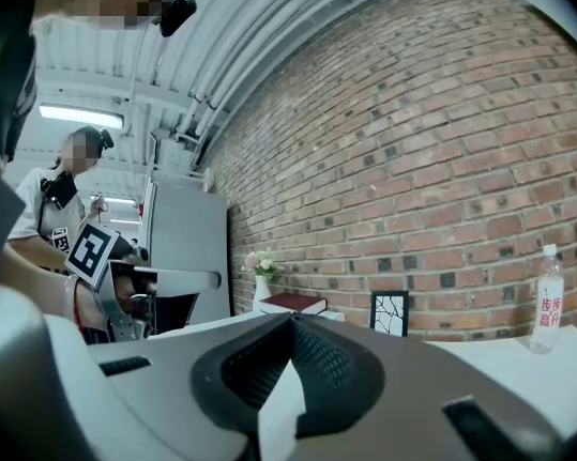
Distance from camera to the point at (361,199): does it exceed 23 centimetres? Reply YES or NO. YES
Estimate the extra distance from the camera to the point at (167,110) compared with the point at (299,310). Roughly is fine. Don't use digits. one hundred seven centimetres
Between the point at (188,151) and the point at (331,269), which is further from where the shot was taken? the point at (188,151)
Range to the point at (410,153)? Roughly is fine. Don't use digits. forty centimetres
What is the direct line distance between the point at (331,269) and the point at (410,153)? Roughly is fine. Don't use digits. forty-eight centimetres
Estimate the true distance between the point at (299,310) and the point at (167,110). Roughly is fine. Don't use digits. two hundred seventy-two centimetres
